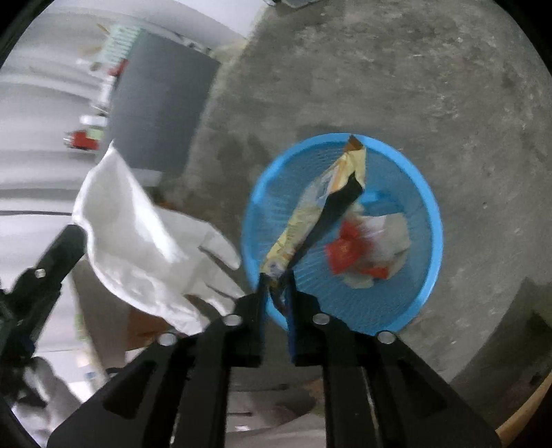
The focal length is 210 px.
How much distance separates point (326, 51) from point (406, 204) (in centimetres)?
48.9

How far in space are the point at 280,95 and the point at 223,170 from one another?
0.305 m

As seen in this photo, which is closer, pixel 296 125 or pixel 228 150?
pixel 296 125

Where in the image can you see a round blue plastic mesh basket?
[428,221]

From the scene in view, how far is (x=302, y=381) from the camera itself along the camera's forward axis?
0.487 m

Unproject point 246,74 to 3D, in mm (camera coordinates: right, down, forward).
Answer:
(-102, -560, 622)

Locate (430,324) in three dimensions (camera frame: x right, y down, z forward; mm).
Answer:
(315, 195, 309)

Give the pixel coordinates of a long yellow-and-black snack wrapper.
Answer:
(324, 210)

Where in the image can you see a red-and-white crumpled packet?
[362,255]

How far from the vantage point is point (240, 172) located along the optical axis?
0.628 meters

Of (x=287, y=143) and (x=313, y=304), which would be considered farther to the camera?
(x=287, y=143)

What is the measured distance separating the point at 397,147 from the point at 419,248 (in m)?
0.231

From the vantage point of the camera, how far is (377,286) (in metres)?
0.317

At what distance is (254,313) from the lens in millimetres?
85

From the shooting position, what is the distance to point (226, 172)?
67.2 centimetres

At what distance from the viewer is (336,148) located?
229 millimetres

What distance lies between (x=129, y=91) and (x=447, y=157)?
95.3cm

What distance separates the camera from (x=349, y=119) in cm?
41.2

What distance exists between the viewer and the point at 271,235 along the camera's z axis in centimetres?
32.2

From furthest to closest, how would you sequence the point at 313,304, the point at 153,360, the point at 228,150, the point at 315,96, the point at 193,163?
the point at 193,163 > the point at 228,150 > the point at 315,96 > the point at 313,304 > the point at 153,360
